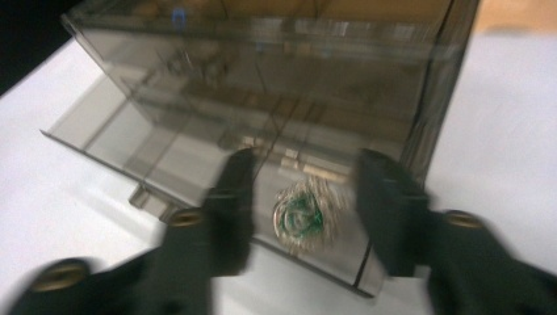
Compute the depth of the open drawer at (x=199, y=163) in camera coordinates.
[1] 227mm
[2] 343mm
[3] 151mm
[1] 227mm
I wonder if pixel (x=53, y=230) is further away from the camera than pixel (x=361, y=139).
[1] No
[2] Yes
[2] Yes
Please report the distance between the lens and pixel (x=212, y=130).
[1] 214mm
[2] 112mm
[1] 214mm
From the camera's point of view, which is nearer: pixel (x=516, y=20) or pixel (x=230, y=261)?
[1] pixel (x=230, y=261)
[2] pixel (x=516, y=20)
[1] pixel (x=230, y=261)
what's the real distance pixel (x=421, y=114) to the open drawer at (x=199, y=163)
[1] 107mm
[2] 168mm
[2] 168mm
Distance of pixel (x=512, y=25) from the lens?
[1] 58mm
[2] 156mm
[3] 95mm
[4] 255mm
[4] 255mm
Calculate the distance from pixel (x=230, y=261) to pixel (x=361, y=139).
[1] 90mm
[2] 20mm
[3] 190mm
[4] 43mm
[1] 90mm
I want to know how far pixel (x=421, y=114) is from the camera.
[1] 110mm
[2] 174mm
[1] 110mm
